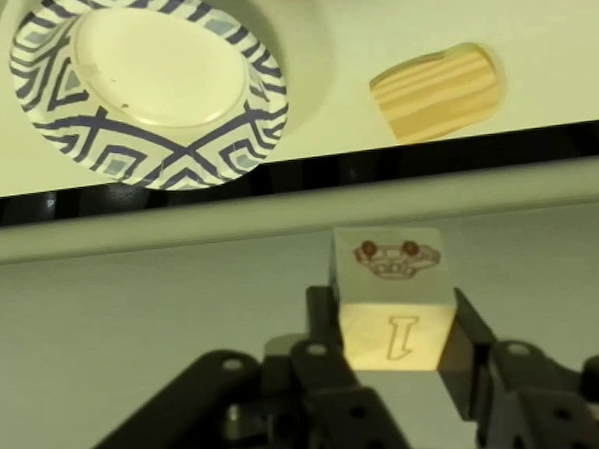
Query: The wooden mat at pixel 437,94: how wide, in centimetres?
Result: 7.1 cm
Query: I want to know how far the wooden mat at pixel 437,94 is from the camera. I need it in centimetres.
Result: 34.3 cm
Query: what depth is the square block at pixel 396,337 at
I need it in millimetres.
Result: 154 mm
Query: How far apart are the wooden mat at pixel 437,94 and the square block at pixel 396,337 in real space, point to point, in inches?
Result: 9.2 in
